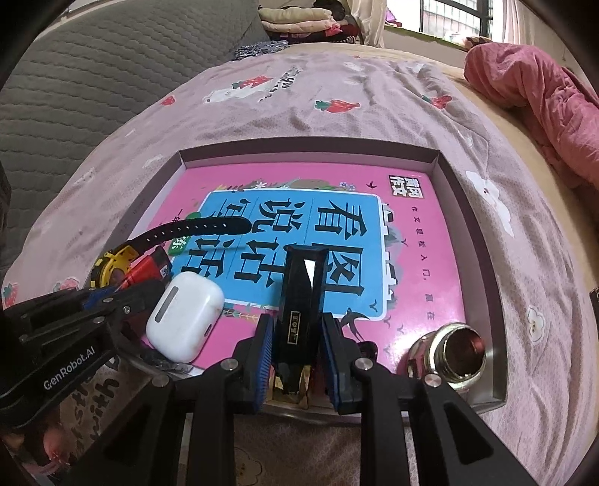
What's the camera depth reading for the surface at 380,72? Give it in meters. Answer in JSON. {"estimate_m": 0.39}
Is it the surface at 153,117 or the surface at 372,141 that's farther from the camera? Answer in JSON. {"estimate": "surface at 153,117"}
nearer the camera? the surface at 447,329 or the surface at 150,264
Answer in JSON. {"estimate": "surface at 447,329"}
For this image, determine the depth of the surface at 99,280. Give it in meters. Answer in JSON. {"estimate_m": 0.12}
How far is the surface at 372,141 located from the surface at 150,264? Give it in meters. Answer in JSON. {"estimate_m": 0.23}
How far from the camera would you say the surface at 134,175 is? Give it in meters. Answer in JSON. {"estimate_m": 0.27}
